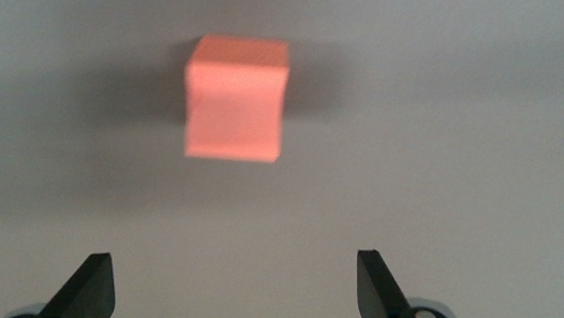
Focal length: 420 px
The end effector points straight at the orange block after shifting one centimetre to the left and seven centimetres up.
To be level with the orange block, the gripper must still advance ten centimetres.
